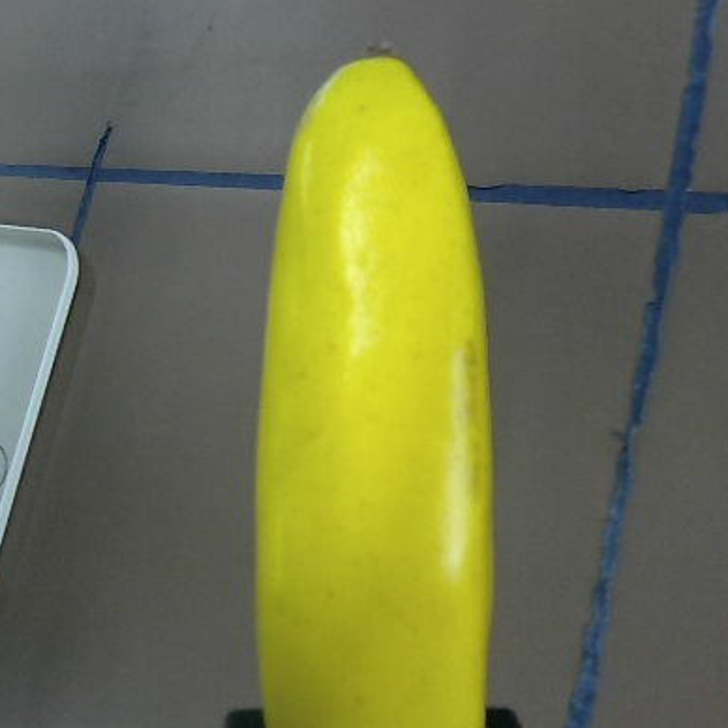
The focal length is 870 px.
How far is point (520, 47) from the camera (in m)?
0.460
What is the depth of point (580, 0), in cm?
44.7
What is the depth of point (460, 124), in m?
0.469
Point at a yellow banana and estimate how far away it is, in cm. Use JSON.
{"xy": [374, 545], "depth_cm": 12.0}
